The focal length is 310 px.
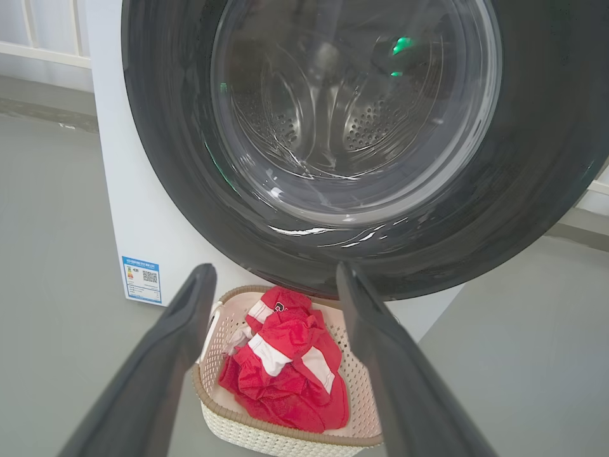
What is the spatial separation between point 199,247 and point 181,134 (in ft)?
0.688

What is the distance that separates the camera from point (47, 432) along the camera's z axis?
1.339 feet

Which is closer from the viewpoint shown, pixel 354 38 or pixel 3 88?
pixel 354 38

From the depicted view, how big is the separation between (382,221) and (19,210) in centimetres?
95.9

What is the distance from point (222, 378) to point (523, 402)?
2.149 feet

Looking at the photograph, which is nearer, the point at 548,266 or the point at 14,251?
the point at 14,251

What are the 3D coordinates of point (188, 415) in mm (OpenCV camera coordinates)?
(-191, 312, 483)

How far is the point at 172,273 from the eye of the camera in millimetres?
569

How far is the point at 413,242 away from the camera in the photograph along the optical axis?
17.10 inches

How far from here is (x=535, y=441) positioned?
1.993 ft

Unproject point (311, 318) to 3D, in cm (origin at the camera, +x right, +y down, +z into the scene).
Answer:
(1.1, 13.9, 46.9)

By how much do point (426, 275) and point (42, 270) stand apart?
2.597 feet

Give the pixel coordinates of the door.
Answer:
(535, 158)

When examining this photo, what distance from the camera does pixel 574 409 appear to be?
695 millimetres

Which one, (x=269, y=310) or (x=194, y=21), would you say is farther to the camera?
(x=269, y=310)

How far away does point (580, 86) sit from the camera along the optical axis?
29.9cm

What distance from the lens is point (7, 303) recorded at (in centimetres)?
55.8

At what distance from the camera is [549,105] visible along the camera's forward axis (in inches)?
12.80
